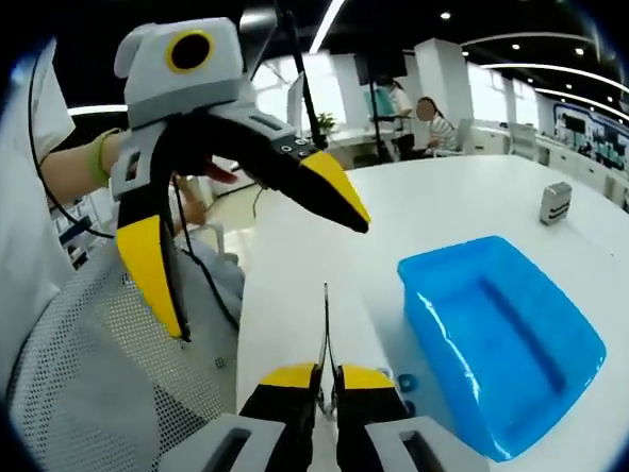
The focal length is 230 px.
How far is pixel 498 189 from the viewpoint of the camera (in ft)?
1.256

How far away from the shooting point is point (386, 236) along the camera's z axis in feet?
1.004

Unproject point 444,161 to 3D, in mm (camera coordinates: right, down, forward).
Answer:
(438, -267, 647)

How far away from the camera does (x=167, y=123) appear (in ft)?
0.338

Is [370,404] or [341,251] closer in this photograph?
[370,404]

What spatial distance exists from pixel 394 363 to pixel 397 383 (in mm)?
18

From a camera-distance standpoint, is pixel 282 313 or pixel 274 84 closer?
pixel 282 313

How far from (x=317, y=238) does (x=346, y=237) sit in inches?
1.78

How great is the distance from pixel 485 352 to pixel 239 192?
4.445 meters

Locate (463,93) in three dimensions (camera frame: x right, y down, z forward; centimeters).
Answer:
(250.1, -257.3, 265.4)

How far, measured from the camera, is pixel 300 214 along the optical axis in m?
0.448

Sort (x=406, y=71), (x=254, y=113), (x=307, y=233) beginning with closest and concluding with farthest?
1. (x=254, y=113)
2. (x=307, y=233)
3. (x=406, y=71)

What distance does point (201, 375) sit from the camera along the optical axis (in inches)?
5.88

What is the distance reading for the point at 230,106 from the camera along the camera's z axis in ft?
0.406

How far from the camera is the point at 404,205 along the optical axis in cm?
38.6

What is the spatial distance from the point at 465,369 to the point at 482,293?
0.121 m

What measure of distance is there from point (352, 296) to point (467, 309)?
0.117 meters

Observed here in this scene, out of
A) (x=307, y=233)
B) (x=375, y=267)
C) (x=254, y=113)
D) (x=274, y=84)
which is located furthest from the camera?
(x=274, y=84)

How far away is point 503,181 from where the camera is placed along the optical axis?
1.390 feet

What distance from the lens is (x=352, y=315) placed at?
0.200 meters

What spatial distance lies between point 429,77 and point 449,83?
40.2cm

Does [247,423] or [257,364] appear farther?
[257,364]

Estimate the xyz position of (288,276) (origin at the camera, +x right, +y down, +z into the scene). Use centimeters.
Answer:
(-3.2, 5.1, 27.4)
